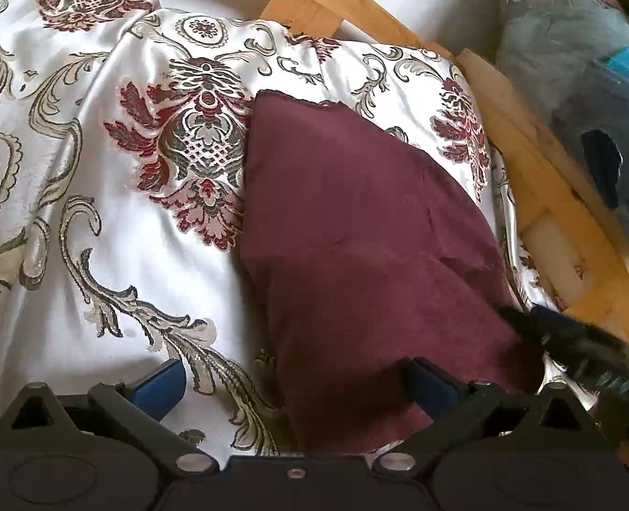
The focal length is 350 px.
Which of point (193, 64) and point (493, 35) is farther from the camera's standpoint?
point (493, 35)

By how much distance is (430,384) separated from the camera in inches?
4.60

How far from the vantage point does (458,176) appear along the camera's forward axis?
0.377 m

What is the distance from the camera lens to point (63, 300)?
0.129 meters

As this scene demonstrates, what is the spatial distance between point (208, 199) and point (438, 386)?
18.2 centimetres

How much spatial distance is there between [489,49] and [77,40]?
2.584 ft

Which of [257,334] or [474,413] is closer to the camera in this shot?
[474,413]

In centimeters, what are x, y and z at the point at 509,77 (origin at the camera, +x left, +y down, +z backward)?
(-35.3, -32.6, -49.5)

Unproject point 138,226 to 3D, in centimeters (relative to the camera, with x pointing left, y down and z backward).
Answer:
(10.1, -1.8, -18.3)

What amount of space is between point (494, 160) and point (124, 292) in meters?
0.546

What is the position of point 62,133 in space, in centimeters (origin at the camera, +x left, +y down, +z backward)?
(15.8, -8.1, -16.8)

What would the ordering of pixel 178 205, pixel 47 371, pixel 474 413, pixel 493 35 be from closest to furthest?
pixel 474 413 < pixel 47 371 < pixel 178 205 < pixel 493 35

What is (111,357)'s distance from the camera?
0.447ft

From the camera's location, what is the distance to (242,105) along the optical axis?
26.0 cm

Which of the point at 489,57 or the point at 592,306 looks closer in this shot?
the point at 592,306

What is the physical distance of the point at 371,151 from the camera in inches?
10.55

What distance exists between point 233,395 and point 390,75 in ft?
1.389

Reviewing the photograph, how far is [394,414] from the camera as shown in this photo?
13.9 centimetres

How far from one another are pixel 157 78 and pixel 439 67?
1.273 feet

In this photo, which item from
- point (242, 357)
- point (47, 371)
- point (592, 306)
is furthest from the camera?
point (592, 306)

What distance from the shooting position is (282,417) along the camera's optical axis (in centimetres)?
16.5

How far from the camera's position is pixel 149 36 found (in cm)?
25.1

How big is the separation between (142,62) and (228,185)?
0.133 m
